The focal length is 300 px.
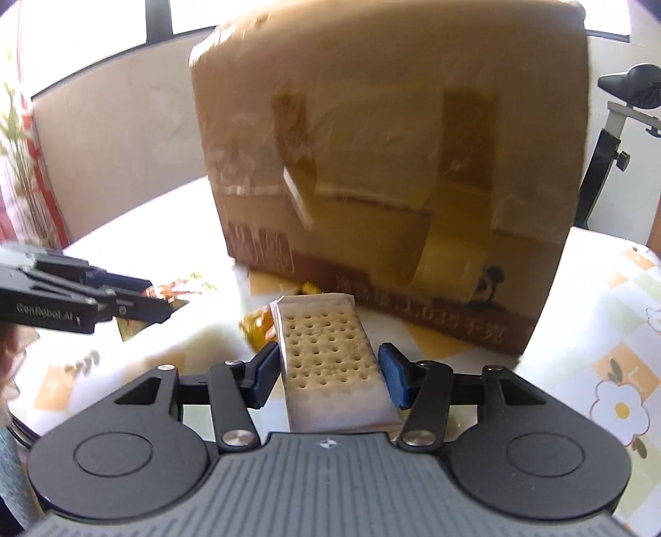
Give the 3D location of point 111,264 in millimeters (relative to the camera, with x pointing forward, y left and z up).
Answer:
(351, 301, 14)

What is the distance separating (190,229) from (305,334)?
34.3cm

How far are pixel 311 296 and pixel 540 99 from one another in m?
0.15

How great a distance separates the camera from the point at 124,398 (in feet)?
0.21

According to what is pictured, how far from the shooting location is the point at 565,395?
14.3 centimetres

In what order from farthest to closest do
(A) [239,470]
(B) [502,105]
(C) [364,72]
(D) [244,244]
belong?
(D) [244,244] → (C) [364,72] → (B) [502,105] → (A) [239,470]

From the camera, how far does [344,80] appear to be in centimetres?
14.6

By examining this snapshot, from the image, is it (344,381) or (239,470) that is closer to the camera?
(239,470)

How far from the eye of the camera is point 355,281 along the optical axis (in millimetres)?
226

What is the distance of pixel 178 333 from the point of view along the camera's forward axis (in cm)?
23.3

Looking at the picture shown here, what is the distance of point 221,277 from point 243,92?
0.18m

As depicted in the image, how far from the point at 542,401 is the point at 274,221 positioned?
22.1cm

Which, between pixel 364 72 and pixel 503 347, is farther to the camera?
pixel 503 347

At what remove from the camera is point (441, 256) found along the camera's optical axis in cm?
12.3

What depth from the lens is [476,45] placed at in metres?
0.10

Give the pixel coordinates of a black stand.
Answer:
(607, 136)

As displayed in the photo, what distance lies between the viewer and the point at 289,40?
0.14 m

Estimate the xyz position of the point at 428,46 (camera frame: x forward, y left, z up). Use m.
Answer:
(0.111, -0.047, 0.107)
